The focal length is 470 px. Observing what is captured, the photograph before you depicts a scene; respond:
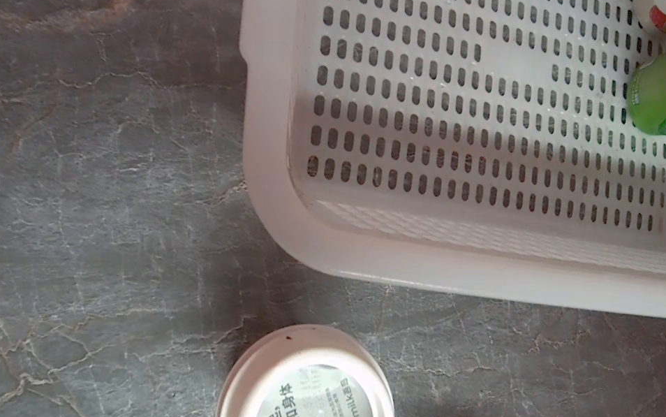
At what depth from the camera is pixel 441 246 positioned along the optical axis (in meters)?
0.17

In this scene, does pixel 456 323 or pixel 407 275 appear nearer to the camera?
pixel 407 275

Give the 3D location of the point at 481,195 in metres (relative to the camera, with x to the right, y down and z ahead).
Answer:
(0.089, -0.007, 0.293)

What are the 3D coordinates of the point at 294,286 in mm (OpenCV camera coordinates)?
(-22, 40, 256)

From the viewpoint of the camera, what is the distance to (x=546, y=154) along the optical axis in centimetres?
31.3

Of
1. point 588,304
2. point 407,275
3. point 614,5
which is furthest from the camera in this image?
point 614,5

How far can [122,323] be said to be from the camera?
0.739 feet

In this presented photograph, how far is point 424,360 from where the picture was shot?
10.92 inches

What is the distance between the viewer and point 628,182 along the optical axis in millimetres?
328

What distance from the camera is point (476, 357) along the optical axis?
11.36 inches

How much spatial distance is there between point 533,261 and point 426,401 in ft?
0.42

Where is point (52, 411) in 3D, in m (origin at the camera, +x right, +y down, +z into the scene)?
(-0.134, 0.091, 0.212)

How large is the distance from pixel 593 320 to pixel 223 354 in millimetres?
242

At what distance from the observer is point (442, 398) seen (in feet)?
0.92

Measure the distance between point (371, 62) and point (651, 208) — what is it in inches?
8.48

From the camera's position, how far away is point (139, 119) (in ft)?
0.77

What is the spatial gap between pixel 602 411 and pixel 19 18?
15.79 inches

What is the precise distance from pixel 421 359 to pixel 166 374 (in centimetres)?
14.4

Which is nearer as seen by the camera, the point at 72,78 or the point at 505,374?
the point at 72,78

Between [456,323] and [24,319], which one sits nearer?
[24,319]

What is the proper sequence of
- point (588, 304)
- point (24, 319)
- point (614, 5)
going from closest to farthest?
point (588, 304)
point (24, 319)
point (614, 5)

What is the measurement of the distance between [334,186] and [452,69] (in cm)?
10.0

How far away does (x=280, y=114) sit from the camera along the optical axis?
15.3cm
